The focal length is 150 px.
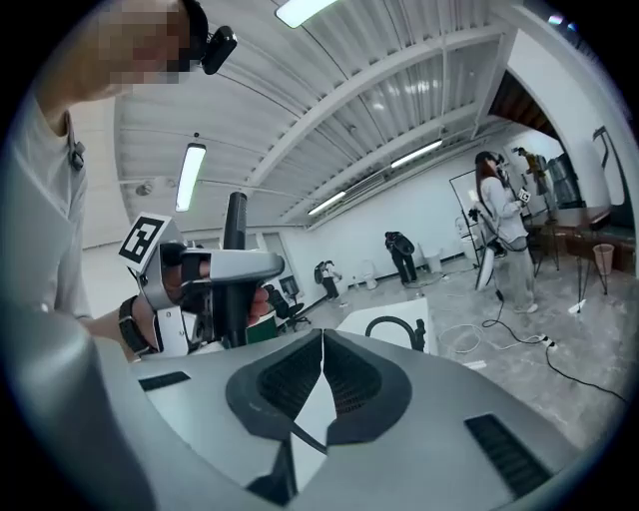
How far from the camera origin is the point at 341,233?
4964 millimetres

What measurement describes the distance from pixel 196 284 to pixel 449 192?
478.3cm

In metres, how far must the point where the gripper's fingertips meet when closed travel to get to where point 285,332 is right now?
3.554

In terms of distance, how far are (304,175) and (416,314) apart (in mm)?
2928

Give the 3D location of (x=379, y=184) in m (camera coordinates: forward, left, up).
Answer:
(3.682, -1.523, 1.990)

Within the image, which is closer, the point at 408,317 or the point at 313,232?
the point at 408,317

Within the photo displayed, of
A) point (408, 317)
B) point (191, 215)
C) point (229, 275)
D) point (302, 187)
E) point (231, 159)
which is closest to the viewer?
point (229, 275)

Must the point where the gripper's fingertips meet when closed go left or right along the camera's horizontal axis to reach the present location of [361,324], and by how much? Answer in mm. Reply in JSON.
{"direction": "right", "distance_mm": 363}

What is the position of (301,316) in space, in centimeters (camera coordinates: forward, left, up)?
(396.1, 61.5, -162.8)

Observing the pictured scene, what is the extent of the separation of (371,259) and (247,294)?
15.465ft

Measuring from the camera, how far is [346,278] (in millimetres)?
5178

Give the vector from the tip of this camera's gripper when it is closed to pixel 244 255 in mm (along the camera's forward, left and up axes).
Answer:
(44, 78, 55)

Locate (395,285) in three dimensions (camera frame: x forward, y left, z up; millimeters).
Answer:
(3525, -1814, -705)

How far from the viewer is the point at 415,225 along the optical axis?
12.151 feet

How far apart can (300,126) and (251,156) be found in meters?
0.817

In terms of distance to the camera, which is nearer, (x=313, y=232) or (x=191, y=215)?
(x=191, y=215)

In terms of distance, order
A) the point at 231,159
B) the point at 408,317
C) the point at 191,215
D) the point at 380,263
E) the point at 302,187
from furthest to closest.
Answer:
1. the point at 380,263
2. the point at 302,187
3. the point at 191,215
4. the point at 231,159
5. the point at 408,317

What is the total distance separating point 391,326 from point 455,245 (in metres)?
3.679

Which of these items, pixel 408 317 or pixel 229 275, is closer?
pixel 229 275

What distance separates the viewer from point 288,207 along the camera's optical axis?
12.824 ft

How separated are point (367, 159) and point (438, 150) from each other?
2169mm

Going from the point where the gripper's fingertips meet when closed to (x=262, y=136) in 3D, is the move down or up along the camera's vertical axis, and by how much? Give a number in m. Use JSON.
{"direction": "up", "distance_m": 1.599}

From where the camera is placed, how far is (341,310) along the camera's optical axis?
3.312 m

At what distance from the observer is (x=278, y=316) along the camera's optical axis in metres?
3.229

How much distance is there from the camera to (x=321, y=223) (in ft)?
16.419

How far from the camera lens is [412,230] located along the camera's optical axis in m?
3.778

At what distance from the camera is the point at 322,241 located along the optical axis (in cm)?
540.7
